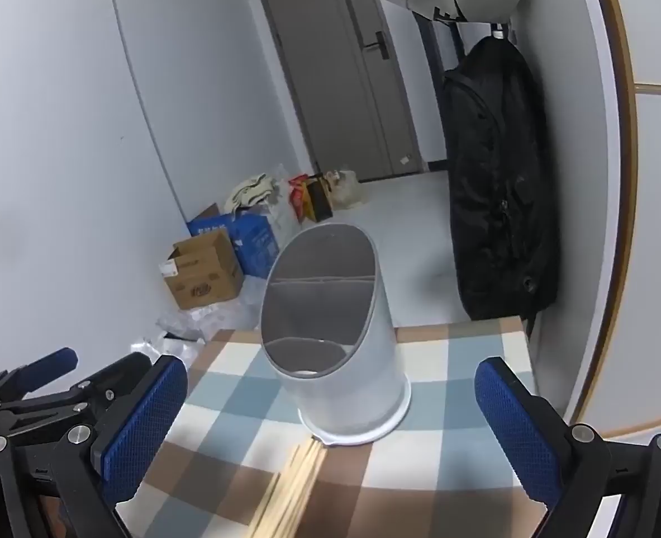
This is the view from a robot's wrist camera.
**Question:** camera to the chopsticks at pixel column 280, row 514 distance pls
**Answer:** 0.237 meters, roughly.

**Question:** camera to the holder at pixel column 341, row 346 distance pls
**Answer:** 0.252 meters, roughly.

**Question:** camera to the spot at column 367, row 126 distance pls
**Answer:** 2.365 meters, roughly.

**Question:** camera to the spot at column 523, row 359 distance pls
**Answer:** 0.309 meters, roughly.

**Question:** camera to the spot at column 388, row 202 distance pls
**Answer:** 2.042 meters, roughly.

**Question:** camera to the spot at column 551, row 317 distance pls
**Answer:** 0.507 meters, roughly.

